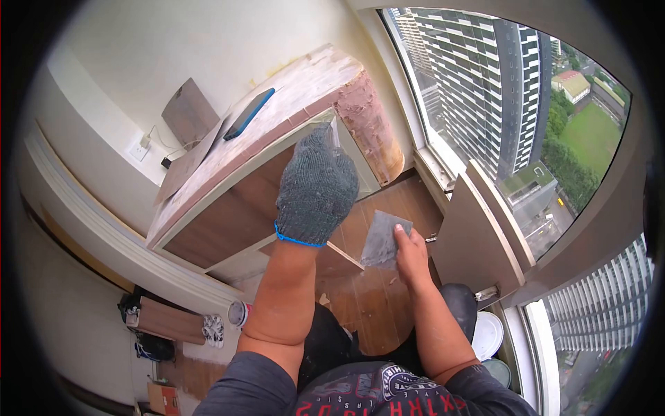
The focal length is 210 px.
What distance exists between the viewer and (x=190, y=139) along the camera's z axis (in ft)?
2.20

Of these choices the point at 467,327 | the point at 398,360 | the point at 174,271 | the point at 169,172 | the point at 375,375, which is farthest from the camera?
the point at 174,271

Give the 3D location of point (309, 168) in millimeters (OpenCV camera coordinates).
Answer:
(-30, -44, 223)

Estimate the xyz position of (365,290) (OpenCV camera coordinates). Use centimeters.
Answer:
(13.4, 38.3, 95.5)

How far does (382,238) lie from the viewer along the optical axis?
0.44 m

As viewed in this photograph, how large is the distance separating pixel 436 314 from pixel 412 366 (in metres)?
0.19

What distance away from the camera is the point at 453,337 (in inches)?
11.74

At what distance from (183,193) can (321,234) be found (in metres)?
0.44

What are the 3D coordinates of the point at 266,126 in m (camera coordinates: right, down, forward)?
(-0.124, -0.147, 0.340)

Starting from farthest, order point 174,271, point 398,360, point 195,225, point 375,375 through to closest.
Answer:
1. point 174,271
2. point 195,225
3. point 398,360
4. point 375,375

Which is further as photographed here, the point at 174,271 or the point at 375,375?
the point at 174,271

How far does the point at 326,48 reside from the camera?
1.697 ft

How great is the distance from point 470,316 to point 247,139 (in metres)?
0.59

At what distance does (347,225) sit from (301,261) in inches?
37.10

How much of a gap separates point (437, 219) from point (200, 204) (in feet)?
3.24

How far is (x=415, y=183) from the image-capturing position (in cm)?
113.0

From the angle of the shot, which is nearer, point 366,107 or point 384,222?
point 366,107

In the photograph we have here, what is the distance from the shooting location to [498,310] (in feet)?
1.57

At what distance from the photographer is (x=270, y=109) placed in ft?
1.29

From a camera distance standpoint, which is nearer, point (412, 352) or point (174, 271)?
point (412, 352)

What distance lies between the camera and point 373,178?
448 mm

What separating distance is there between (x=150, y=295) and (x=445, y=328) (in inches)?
74.68

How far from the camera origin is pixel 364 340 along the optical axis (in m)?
0.83
